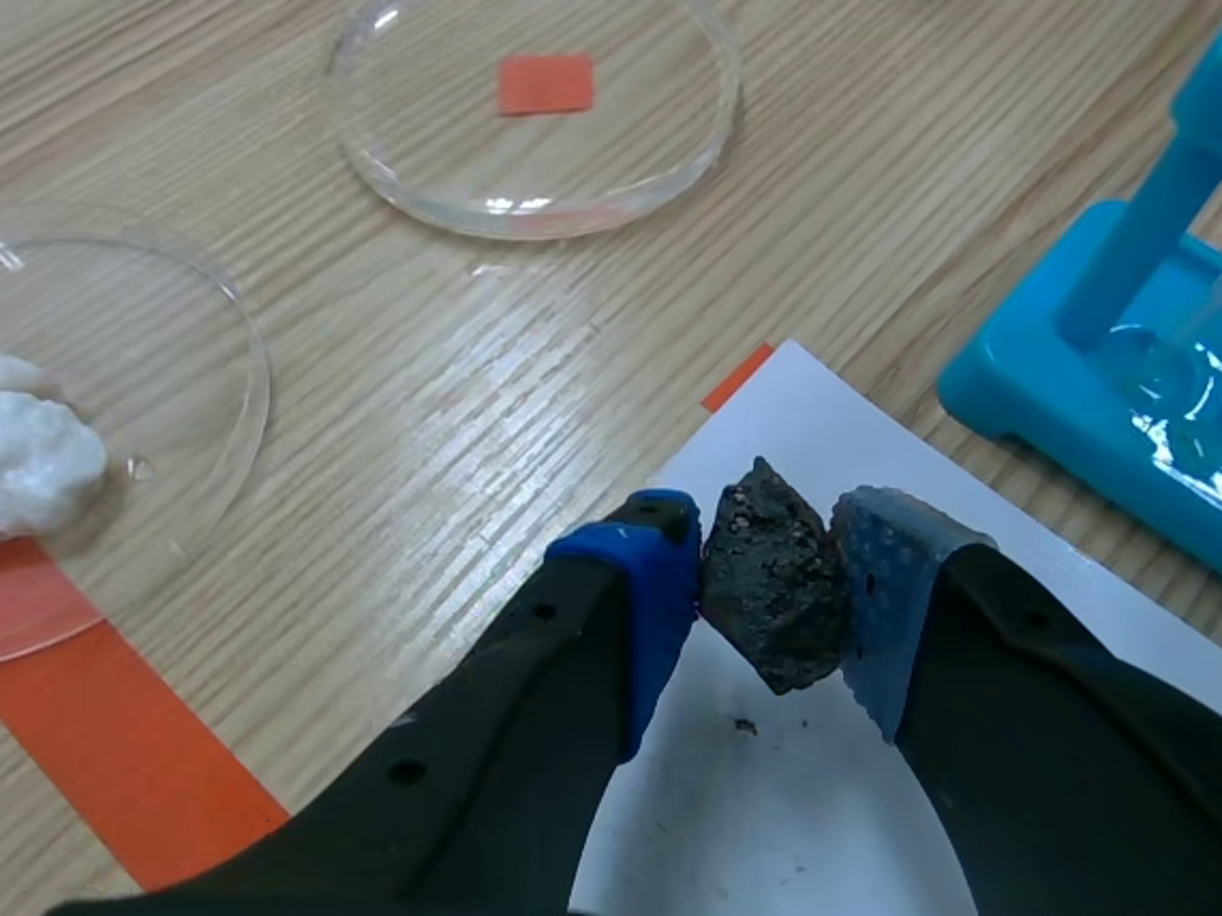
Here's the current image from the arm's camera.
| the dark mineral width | 2.9 cm |
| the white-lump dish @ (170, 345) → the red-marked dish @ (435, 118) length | 7.7 cm |
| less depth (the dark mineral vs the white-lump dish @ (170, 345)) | the dark mineral |
